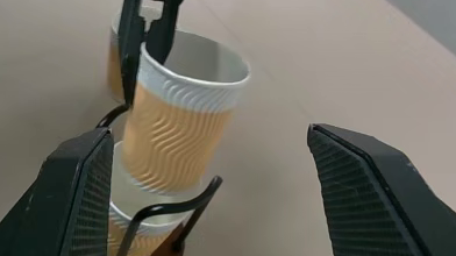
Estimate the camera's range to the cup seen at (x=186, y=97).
261 millimeters.

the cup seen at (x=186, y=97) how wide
60 millimeters.

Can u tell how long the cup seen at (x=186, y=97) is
107 millimeters.

